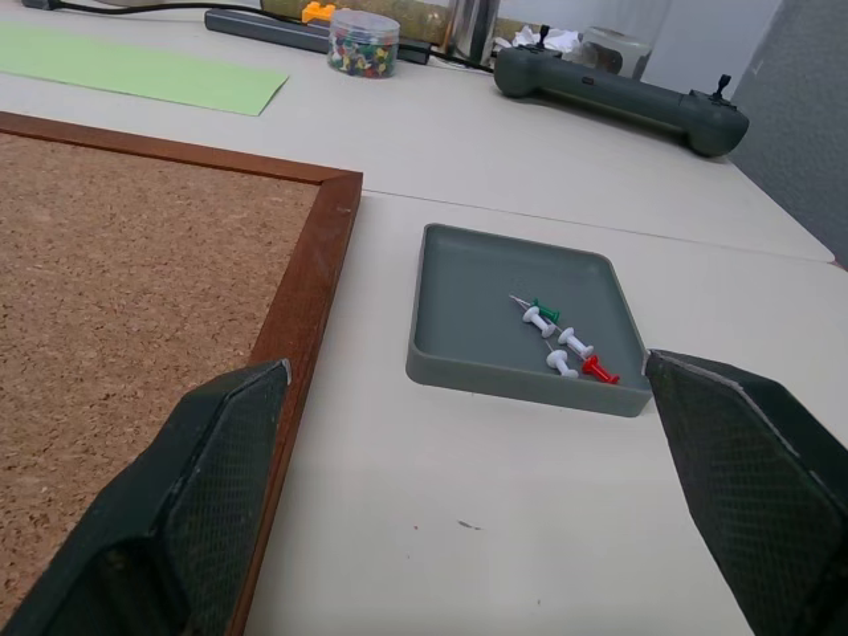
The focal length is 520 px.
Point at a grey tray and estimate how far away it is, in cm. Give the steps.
Location: (451, 318)
Endpoints: (414, 301), (641, 338)
Apparent size = √((641 − 414)² + (338 − 301)²) = 230 px
Real size ≈ 9.7 cm
Distance from the camera = focal length × real size ÷ apparent size = 520 × 9.7 ÷ 230 = 21.9 cm
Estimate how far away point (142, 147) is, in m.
0.261
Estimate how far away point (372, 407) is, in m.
0.168
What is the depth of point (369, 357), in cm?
18.4
